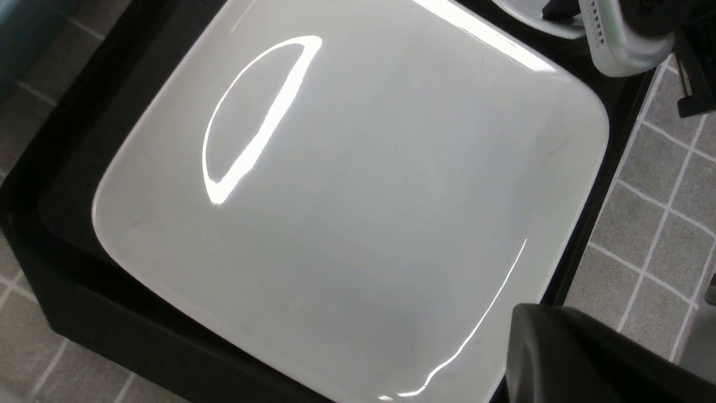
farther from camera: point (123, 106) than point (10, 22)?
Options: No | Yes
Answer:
Yes
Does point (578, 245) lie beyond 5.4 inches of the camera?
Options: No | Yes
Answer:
Yes
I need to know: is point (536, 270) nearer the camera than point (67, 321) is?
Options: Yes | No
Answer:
No
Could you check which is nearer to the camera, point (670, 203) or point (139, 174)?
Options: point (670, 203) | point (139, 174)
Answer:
point (139, 174)
